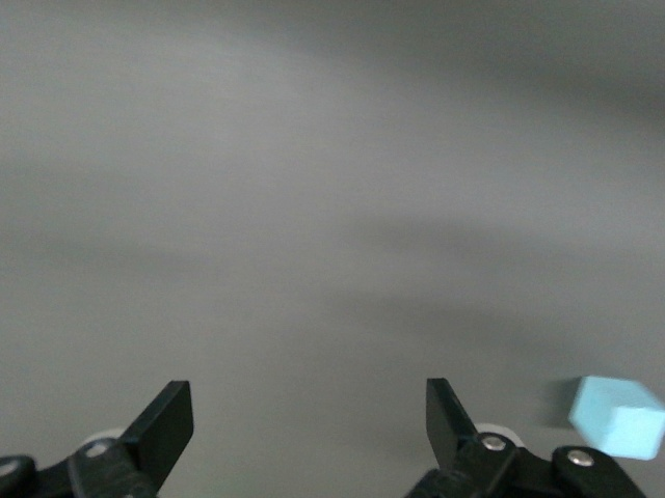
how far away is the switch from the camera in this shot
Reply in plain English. I don't see any switch in this image.
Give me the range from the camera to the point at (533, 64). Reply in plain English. Somewhere near 38.3 centimetres.
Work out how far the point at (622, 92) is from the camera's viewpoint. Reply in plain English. Roughly 38.6 centimetres from the viewpoint.
